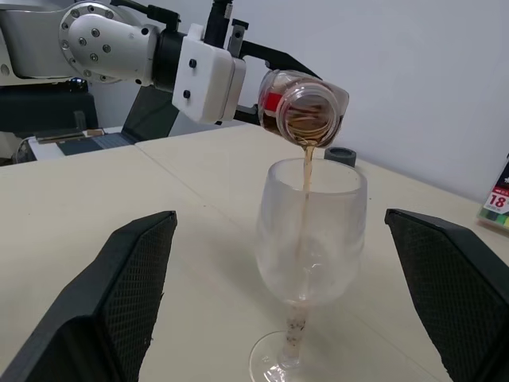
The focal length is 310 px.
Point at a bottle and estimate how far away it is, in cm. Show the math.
Location: (301, 107)
Edges: (259, 93), (340, 124)
Span in pixels = √((340 - 259)² + (124 - 93)²) = 87 px
True span ≈ 5.9 cm
Distance = focal length · true span / span in pixels = 310 · 5.9 / 87 = 21.0 cm
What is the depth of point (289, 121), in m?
0.195
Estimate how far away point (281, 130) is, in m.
0.202
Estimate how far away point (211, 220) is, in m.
0.441
